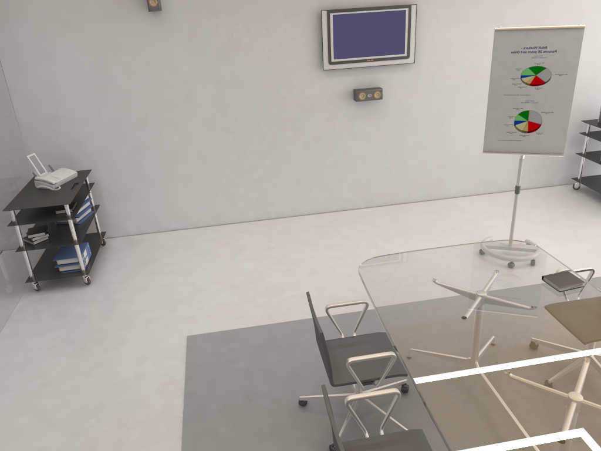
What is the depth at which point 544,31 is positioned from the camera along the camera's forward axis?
4.15 m

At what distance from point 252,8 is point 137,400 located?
3.79 m

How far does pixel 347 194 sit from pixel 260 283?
1882 millimetres

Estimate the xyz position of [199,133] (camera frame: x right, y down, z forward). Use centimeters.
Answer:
(-108, -100, 561)

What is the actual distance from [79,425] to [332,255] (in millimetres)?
2762

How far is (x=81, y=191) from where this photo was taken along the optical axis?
5.27 m

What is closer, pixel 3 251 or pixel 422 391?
pixel 422 391

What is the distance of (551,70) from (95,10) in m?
4.14

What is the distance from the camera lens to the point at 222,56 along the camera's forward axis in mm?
5331

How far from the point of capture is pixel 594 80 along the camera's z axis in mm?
6126

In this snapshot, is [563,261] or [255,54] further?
[255,54]

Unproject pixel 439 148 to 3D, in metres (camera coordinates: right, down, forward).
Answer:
(1.65, -0.91, 6.15)

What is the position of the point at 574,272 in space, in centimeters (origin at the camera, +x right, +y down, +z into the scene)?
(176, 30, 334)

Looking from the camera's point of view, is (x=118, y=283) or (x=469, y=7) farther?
(x=469, y=7)

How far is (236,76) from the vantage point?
5.43 meters

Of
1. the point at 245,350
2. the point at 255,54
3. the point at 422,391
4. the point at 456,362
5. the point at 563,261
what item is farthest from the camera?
the point at 255,54

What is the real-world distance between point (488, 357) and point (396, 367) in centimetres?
59

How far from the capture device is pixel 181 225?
6.00m

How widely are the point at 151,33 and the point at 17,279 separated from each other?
267 cm

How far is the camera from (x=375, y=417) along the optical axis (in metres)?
3.27

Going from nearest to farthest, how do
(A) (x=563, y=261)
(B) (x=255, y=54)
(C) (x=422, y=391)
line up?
(C) (x=422, y=391), (A) (x=563, y=261), (B) (x=255, y=54)

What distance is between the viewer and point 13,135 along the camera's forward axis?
16.7ft

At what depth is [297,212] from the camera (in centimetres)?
618
